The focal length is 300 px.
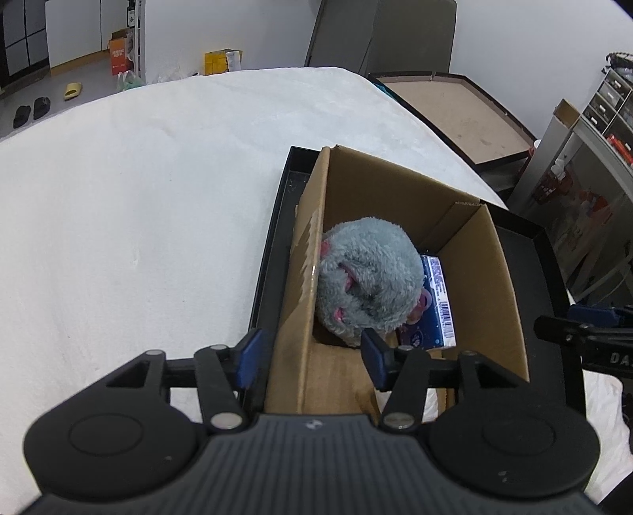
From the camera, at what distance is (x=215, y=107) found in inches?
16.16

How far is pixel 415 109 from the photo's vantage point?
20.67 inches

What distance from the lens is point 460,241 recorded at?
25.3cm

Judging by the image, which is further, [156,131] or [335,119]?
[335,119]

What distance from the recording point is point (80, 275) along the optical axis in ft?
0.70

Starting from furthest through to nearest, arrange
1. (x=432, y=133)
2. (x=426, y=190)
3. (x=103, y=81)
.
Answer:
(x=103, y=81)
(x=432, y=133)
(x=426, y=190)

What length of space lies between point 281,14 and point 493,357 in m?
1.67

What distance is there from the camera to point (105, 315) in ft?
0.66

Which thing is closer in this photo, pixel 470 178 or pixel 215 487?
pixel 215 487

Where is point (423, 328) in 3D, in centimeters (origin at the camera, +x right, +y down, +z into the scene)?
(8.5, 4.9, 20.7)

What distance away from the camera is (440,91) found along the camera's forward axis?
0.66 metres

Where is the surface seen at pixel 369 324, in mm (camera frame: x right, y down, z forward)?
(39, 41, 192)

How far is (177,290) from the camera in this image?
233 mm

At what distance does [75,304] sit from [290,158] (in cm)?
26.8

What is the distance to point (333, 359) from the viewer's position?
0.21 meters

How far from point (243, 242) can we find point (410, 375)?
0.22m

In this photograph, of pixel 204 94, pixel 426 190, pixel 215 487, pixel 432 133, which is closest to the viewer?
pixel 215 487

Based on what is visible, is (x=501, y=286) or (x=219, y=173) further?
(x=219, y=173)

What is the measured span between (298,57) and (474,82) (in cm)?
107.4

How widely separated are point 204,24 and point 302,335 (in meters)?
1.51

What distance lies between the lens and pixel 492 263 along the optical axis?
0.20 metres

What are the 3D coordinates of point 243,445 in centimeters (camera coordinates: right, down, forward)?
(-1.4, 3.7, 5.0)
